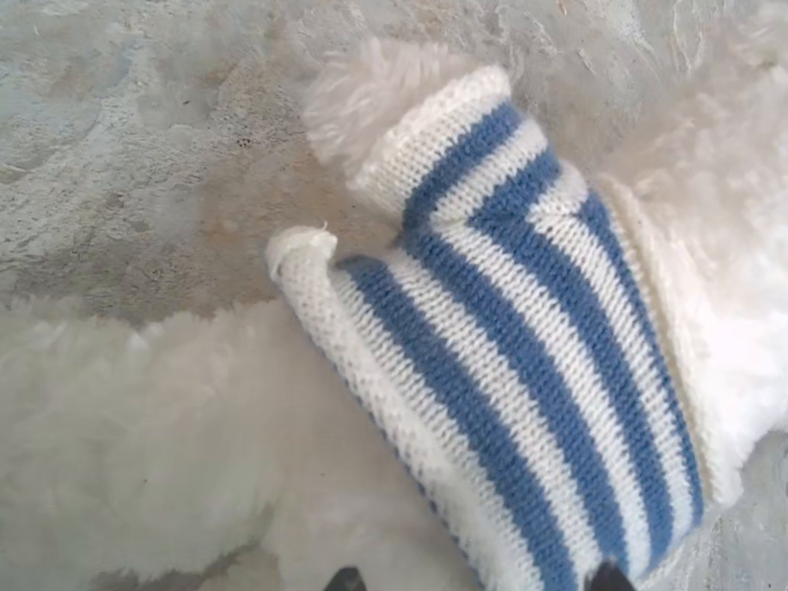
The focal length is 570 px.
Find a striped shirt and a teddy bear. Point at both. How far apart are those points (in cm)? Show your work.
Striped shirt: at (489, 337), depth ~ 11.5 cm
Teddy bear: at (489, 409), depth ~ 11.2 cm
Gap across the image ~ 1.3 cm
Depth gap = 11.5 - 11.2 = 0.3 cm
Total distance = sqrt(gap across the image**2 + depth gap**2) = sqrt(1.3**2 + 0.3**2) = 1.3 cm
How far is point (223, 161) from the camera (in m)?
0.262
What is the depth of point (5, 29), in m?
0.233
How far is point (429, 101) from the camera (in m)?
0.128
